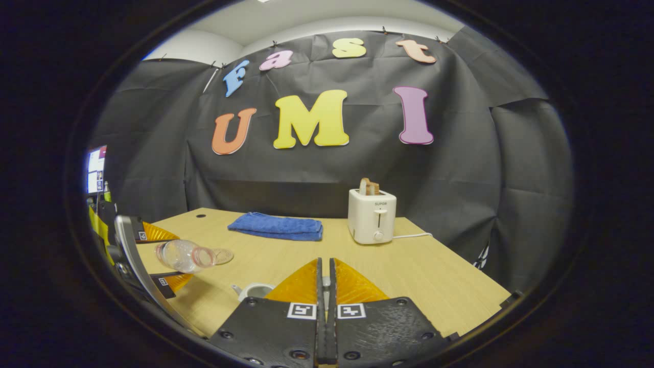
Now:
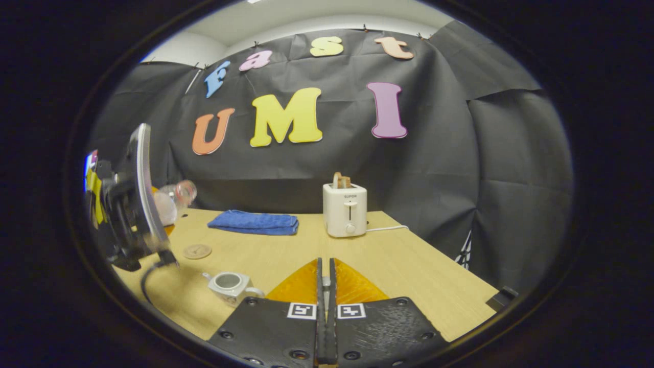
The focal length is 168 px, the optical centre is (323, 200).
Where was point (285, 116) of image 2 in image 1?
[311, 118]
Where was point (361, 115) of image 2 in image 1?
[388, 119]
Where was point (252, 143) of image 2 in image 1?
[276, 144]
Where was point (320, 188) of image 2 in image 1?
[346, 193]
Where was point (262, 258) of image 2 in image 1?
[289, 265]
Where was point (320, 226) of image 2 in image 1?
[345, 232]
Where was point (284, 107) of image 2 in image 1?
[309, 109]
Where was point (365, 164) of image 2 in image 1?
[391, 170]
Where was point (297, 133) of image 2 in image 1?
[322, 136]
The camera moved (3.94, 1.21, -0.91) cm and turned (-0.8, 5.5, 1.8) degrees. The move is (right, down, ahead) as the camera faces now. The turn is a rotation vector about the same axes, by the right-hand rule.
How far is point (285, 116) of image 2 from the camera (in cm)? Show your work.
Match in image 1: (311, 118)
Lens distortion: too large to triangulate
Depth ≈ 69.4 cm
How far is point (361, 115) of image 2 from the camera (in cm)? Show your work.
Match in image 1: (388, 119)
Lens distortion: too large to triangulate
Depth ≈ 62.0 cm
